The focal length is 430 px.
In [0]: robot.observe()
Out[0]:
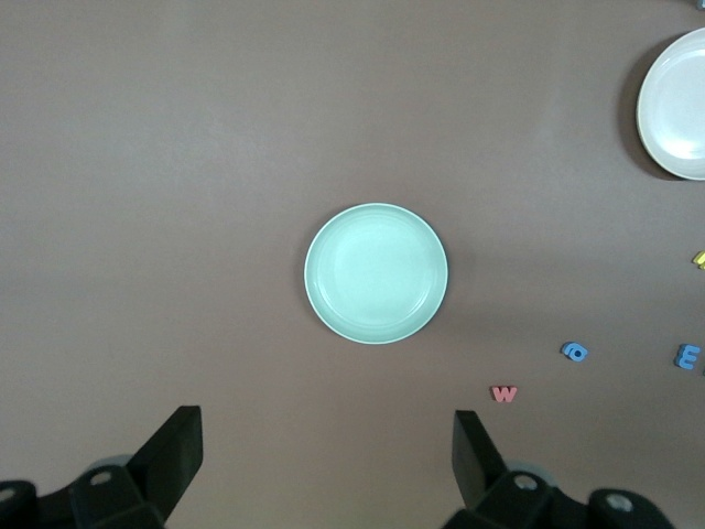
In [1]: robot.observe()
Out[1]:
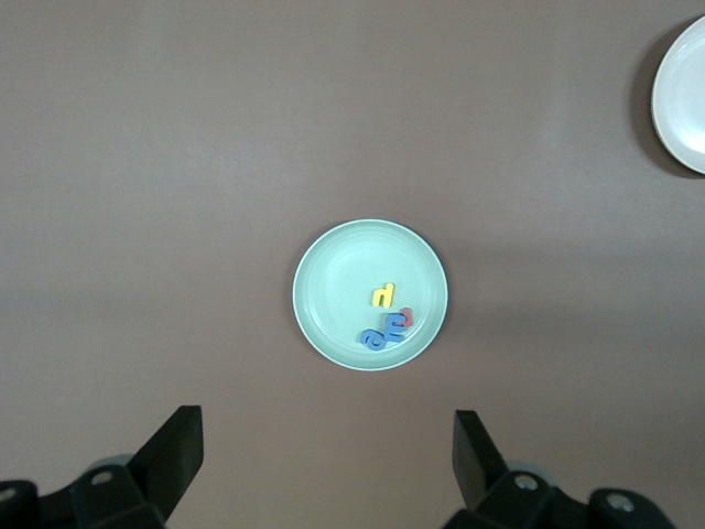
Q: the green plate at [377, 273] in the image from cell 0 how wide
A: Approximately 20.2 cm.
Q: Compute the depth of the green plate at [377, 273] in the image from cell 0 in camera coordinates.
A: Roughly 61.7 cm from the viewpoint.
